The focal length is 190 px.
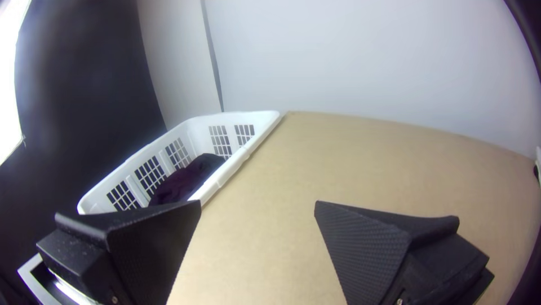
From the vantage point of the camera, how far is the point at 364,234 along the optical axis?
0.061 metres

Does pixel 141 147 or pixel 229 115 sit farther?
pixel 141 147

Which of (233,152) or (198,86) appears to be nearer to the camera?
(233,152)

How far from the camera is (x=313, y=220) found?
0.242 meters

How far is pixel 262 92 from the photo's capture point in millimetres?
752

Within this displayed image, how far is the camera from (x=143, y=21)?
2.721 ft

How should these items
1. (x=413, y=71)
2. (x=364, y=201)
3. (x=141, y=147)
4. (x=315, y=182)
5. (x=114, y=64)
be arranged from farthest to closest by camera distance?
(x=141, y=147) → (x=114, y=64) → (x=413, y=71) → (x=315, y=182) → (x=364, y=201)

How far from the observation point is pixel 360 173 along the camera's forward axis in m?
0.303

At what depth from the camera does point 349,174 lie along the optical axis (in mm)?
305

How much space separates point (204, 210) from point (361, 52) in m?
0.620

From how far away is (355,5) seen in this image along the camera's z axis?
1.342 ft

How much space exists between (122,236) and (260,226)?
0.221 metres

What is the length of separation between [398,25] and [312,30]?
0.295 metres

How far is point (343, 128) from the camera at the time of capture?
0.452m

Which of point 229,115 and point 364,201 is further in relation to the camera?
point 229,115

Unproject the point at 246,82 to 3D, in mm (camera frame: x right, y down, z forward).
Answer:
(-43, -305, 764)

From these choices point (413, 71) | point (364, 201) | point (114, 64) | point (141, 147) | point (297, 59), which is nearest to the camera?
point (364, 201)

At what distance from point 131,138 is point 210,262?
1.088 m

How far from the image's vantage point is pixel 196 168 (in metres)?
0.678

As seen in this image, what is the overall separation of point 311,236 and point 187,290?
165mm

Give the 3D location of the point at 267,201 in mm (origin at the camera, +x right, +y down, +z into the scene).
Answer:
(16, 67, 287)

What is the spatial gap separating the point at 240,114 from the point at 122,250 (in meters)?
0.597

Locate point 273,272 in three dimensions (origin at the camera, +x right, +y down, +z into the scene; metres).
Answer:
(0.018, 0.129, 0.189)
